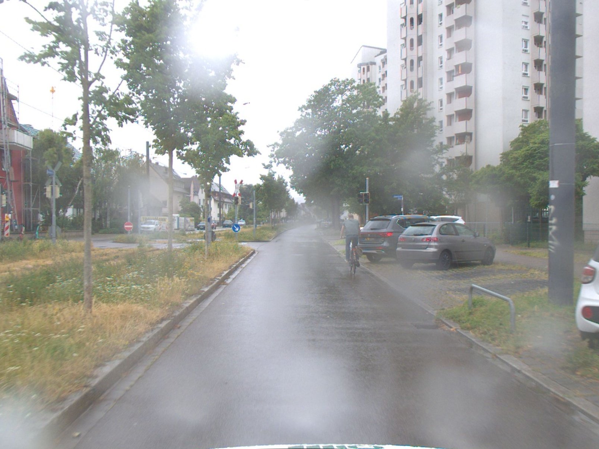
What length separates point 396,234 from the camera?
2138 centimetres

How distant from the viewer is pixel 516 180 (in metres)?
31.2

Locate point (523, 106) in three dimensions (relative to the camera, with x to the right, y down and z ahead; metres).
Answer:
(26.11, -13.06, 70.08)

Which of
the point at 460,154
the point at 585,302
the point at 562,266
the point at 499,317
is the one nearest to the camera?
the point at 585,302

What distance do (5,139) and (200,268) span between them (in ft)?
121

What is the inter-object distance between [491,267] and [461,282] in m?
4.00

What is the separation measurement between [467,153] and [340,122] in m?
18.7

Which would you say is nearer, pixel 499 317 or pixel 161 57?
pixel 161 57

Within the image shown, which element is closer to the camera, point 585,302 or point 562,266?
point 585,302

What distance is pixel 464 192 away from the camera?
71.7m

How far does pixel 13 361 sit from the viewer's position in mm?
5504

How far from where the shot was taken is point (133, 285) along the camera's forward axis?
10587 millimetres

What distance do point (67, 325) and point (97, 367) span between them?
6.48ft

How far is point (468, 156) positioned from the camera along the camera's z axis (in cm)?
7358

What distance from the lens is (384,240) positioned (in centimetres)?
2134

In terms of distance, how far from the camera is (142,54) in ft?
26.6

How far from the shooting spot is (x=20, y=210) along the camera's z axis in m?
50.4

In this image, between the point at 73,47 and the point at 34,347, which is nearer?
the point at 34,347

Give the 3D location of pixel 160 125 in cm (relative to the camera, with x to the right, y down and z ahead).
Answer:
(-323, -221, 1406)

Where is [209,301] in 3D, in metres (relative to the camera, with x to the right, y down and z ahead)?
(-1.68, 1.36, 11.30)

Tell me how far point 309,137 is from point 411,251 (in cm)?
4404

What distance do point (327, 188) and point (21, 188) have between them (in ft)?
94.5

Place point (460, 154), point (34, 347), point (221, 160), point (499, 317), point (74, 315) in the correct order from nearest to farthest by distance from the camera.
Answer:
point (34, 347) < point (74, 315) < point (499, 317) < point (221, 160) < point (460, 154)
